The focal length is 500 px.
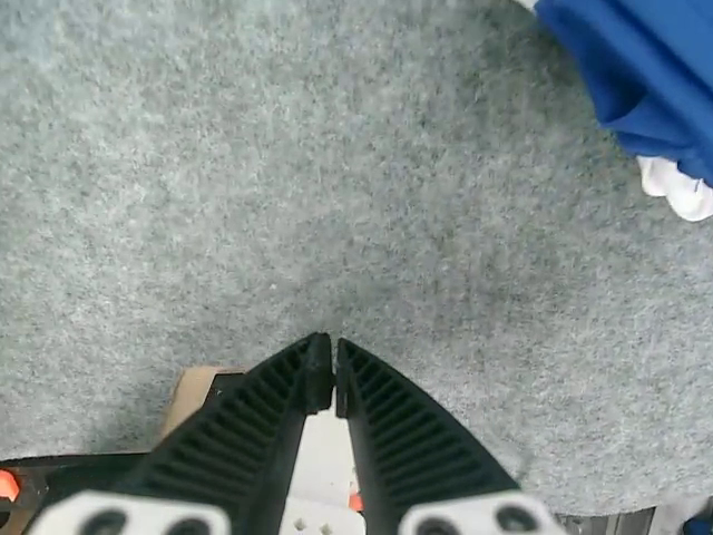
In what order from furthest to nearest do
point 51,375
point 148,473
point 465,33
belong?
point 51,375
point 465,33
point 148,473

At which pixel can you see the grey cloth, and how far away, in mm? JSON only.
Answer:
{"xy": [280, 167], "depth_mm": 184}

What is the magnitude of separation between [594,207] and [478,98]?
61 mm

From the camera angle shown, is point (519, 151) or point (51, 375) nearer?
point (519, 151)

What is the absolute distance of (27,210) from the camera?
198 millimetres

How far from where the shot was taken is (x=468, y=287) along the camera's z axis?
0.206 metres

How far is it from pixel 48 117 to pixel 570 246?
0.199 m

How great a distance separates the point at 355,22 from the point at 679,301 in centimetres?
16.7

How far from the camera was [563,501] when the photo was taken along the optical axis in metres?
0.260

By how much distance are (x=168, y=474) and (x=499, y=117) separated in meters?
0.147

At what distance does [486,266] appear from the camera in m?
0.201

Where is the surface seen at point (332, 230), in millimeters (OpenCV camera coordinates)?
(-14, -15, 194)

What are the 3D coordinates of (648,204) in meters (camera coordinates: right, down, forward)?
(0.104, -0.024, 0.187)

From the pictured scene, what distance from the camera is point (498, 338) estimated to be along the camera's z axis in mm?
217

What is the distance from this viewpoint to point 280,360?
11.9 cm

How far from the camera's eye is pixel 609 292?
0.205m

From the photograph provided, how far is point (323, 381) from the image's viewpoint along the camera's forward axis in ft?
0.400

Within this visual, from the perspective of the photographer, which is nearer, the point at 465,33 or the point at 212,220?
the point at 465,33
